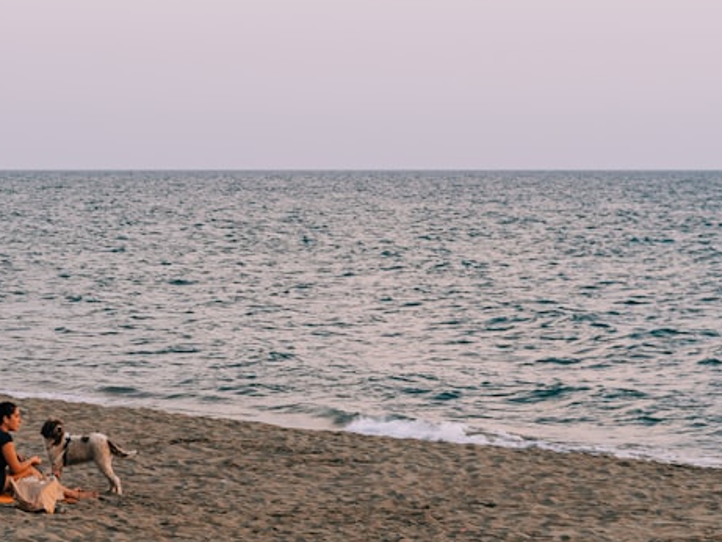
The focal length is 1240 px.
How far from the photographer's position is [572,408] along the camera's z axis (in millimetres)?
24985

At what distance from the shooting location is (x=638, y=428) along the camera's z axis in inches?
911

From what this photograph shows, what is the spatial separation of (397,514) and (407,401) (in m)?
10.6

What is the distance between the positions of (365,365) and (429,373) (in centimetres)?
181

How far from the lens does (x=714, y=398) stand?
26.2 m

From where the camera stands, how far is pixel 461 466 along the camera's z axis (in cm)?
1784

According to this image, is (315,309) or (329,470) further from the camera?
(315,309)

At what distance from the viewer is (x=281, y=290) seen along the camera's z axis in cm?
4830

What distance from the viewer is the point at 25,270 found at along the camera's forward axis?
181 feet

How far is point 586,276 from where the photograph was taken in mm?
56334

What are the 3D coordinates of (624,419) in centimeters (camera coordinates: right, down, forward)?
(507, 286, 2403)

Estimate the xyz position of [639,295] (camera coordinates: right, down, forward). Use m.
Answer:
(10.76, 0.96, 48.41)

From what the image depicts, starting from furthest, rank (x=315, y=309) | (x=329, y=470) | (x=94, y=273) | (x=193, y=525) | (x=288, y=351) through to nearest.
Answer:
1. (x=94, y=273)
2. (x=315, y=309)
3. (x=288, y=351)
4. (x=329, y=470)
5. (x=193, y=525)

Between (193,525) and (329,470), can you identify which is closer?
(193,525)

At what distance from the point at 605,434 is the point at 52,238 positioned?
2401 inches

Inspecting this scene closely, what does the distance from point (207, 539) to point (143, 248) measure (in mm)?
60040

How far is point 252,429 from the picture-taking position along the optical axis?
2030cm

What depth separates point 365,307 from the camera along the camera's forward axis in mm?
43181

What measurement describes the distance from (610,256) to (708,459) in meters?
49.2

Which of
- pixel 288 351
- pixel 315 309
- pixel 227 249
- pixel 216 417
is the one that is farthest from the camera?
pixel 227 249

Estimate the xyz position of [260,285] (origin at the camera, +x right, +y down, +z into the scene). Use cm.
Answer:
(-406, 61, 4993)

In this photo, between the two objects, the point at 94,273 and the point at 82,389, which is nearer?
the point at 82,389

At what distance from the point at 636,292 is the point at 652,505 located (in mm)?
34922
